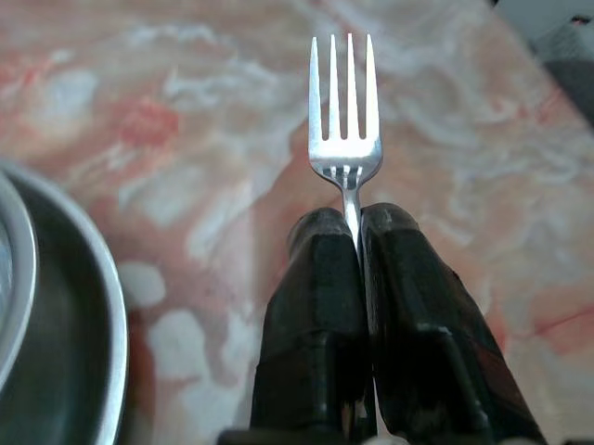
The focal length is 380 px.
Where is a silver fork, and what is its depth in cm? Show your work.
Pixel: (349, 161)
Opposite edges: (308, 149), (379, 143)
Apparent size = √((379 − 308)² + (149 − 143)²) = 71 px
True size ≈ 2.3 cm
Distance from the camera = focal length × true size / apparent size = 380 × 2.3 / 71 = 12.3 cm
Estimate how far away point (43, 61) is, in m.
0.23
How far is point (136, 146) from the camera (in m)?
0.20
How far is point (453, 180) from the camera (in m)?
0.23
